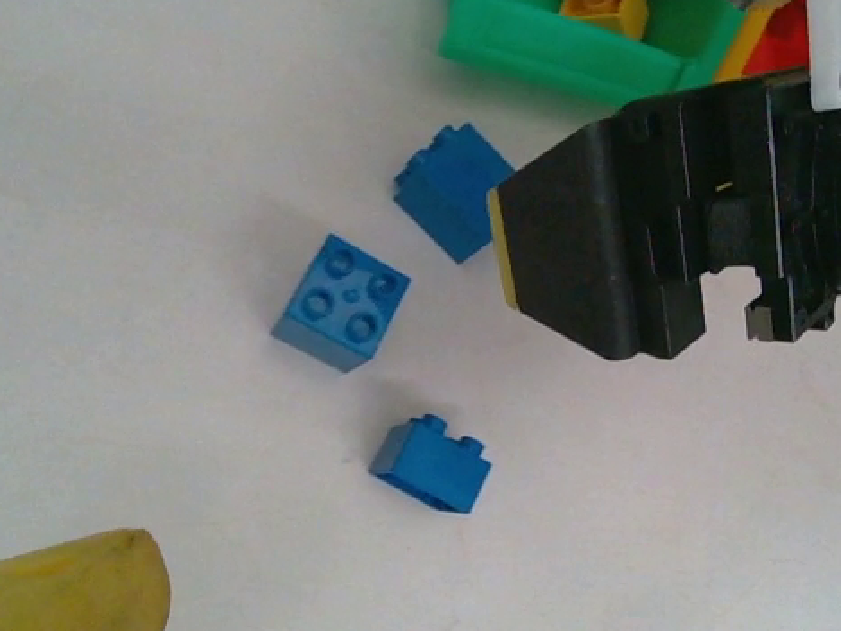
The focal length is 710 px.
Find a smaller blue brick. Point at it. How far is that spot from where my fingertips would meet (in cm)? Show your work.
Where the fingertips would meet: at (516, 564), depth ≈ 9.4 cm
Smaller blue brick: at (338, 312), depth ≈ 22.7 cm
Forward = object depth − fingertip depth = 22.7 − 9.4 = 13.3 cm
Right of the fingertips ≈ -5.5 cm
Down from the fingertips ≈ -3.1 cm
Total distance = √(forward² + right² + down²) = √(13.3² + (-5.5)² + (-3.1)²) = 14.7 cm
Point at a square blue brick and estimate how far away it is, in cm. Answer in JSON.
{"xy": [442, 472], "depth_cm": 23.8}
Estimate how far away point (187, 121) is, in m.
0.258
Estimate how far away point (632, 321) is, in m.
0.177
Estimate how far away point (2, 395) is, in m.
0.216
